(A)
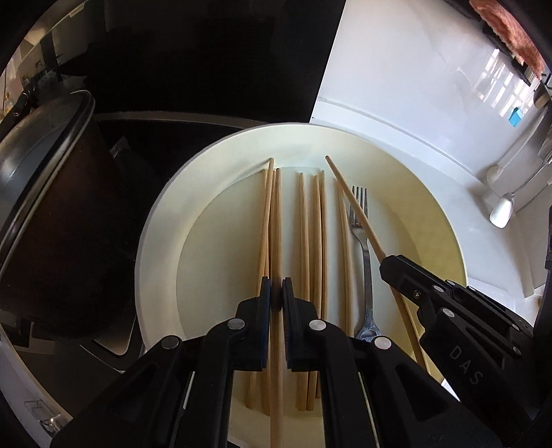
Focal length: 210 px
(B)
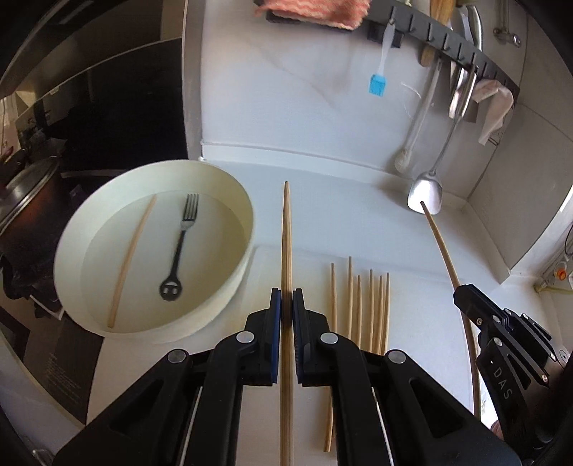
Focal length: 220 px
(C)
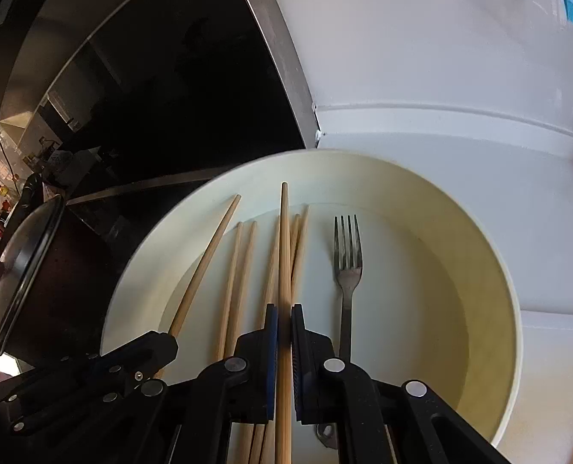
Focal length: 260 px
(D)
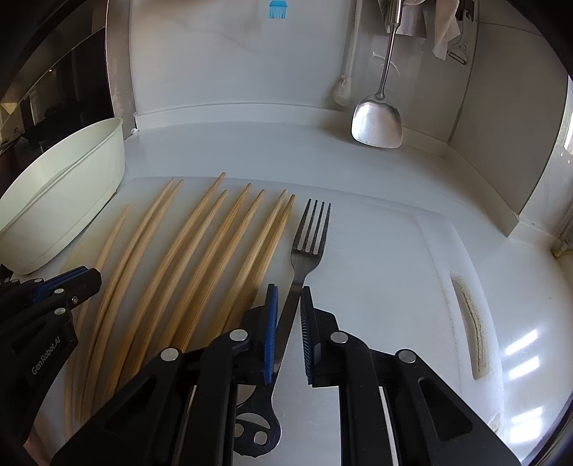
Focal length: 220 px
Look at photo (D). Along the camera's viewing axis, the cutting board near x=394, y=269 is 0.153 meters out.
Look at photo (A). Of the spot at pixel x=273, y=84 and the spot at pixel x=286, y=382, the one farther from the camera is the spot at pixel x=273, y=84.
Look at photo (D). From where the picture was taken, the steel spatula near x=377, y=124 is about 0.310 meters away.
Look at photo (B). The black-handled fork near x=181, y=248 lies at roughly 0.267 meters from the camera.
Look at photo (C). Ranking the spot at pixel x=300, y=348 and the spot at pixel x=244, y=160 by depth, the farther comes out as the spot at pixel x=244, y=160.
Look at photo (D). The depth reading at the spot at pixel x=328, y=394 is 0.094 meters.
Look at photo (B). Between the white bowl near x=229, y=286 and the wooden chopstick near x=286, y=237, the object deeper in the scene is the white bowl.
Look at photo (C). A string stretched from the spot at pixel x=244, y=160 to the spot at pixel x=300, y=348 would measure 0.307 meters.
